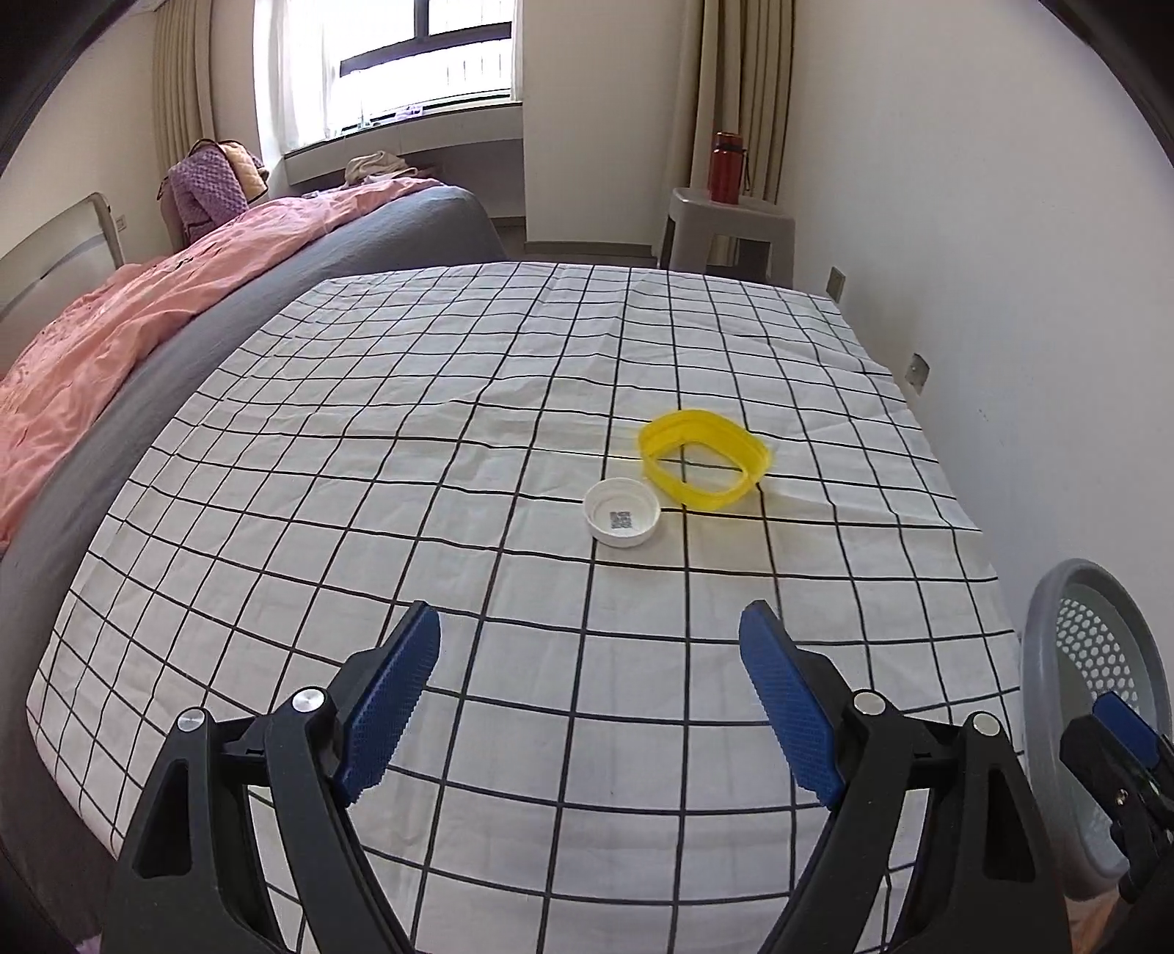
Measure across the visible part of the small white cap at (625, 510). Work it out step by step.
Physical span ≈ 4.0 cm
Edges: (588, 523), (658, 500)
Span in pixels = √((658 - 588)² + (523 - 500)²) = 74 px
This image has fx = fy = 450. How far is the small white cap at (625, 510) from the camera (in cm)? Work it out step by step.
Depth = focal length · physical span / span in pixels = 450 · 4.0 / 74 = 24.3 cm
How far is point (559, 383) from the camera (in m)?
0.322
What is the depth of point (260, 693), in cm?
16.0
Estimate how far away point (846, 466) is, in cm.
27.2
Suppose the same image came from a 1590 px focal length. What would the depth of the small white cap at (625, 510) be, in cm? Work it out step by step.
Depth = focal length · physical span / span in pixels = 1590 · 4.0 / 74 = 85.9 cm
